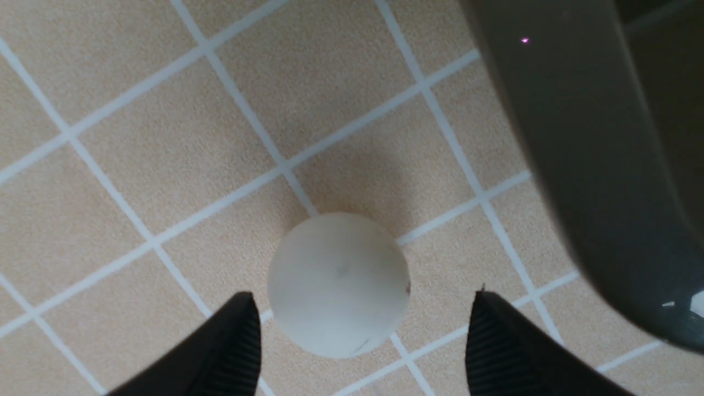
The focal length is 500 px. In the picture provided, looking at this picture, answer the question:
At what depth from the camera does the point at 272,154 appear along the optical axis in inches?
5.66

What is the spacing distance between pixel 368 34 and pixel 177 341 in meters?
0.112

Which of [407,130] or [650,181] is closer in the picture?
[650,181]

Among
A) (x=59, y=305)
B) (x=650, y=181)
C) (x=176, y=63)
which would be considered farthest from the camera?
(x=59, y=305)

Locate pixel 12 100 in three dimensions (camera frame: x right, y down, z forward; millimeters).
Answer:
(-94, -29, 136)

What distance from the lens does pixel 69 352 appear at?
0.160 metres

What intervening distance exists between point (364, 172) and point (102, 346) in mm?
101

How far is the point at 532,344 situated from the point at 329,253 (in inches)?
1.96

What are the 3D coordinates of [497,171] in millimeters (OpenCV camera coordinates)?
(42, -10, 146)

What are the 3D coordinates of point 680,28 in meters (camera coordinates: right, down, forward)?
(0.087, -0.047, 0.133)

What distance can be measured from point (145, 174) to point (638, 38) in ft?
0.463

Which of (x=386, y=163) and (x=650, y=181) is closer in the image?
(x=650, y=181)

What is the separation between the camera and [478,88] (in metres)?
0.139

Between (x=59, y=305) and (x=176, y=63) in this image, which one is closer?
(x=176, y=63)

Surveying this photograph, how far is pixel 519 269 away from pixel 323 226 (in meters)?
0.069

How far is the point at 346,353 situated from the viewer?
0.405 feet

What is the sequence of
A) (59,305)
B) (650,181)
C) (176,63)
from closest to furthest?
(650,181), (176,63), (59,305)

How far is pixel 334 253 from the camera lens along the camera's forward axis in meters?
0.119

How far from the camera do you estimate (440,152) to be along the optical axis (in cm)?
14.5

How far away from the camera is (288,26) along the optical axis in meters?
0.134

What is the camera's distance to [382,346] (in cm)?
16.3

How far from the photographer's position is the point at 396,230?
15.1 centimetres
